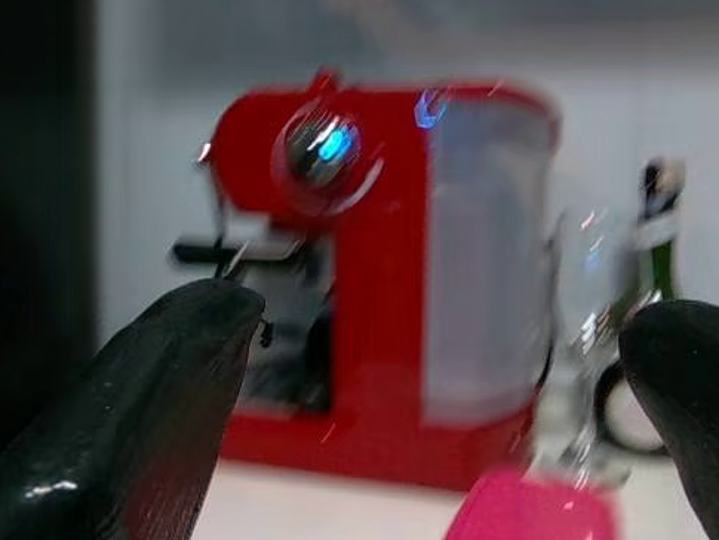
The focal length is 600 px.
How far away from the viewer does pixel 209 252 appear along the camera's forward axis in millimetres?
543

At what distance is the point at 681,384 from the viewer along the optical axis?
0.082 metres

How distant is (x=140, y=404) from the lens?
0.213 feet

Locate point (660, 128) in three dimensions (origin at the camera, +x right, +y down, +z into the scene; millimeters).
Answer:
(278, -131, 532)

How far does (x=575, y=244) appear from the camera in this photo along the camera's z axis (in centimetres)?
49.4

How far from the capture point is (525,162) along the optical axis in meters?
0.400

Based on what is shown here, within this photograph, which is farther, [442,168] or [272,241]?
[272,241]

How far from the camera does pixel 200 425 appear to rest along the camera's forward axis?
0.078 m

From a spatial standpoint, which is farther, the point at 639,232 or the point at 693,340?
the point at 639,232

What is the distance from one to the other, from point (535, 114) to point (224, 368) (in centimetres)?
36.6

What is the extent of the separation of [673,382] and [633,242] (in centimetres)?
43.5

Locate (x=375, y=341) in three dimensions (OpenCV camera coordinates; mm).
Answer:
(11, 49, 408)

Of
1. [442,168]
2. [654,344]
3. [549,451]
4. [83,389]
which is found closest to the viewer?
[83,389]

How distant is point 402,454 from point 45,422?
366mm

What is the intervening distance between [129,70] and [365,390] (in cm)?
56.4

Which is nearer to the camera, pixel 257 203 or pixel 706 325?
pixel 706 325

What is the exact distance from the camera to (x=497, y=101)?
1.238 feet

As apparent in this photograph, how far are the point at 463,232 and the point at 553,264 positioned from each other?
11.4cm

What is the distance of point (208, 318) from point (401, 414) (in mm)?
339

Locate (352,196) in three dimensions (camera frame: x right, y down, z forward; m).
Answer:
(-0.005, -0.049, 0.403)

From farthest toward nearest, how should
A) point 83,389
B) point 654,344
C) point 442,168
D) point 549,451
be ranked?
point 549,451 → point 442,168 → point 654,344 → point 83,389

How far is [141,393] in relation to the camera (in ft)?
0.216

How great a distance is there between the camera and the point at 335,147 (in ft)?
1.309
